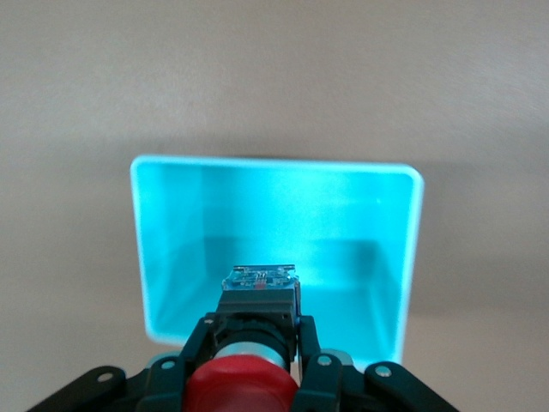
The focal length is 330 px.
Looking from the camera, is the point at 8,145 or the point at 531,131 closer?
the point at 531,131

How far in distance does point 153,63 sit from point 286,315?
0.622ft

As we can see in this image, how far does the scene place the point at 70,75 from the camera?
0.236 metres

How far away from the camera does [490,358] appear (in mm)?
233

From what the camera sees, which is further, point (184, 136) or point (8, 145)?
point (8, 145)

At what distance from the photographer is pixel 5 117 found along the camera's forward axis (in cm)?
25.4

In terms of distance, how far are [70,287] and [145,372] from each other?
0.210 meters

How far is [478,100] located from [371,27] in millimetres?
76

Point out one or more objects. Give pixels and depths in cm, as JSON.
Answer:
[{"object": "cyan box", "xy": [343, 215], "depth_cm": 22.5}, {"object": "red button", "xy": [242, 387], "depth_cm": 9.6}]

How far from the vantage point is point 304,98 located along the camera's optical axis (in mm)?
212

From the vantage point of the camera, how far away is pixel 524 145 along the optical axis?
197 millimetres

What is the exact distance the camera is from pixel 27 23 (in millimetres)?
232

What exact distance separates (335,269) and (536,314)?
0.135 meters

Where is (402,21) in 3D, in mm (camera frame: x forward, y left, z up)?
(192, -73, 110)

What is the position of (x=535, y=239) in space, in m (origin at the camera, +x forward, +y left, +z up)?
(0.209, -0.164, -0.019)

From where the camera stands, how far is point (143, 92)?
0.229 meters

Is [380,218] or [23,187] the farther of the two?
[23,187]

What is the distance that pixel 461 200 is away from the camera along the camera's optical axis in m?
0.210
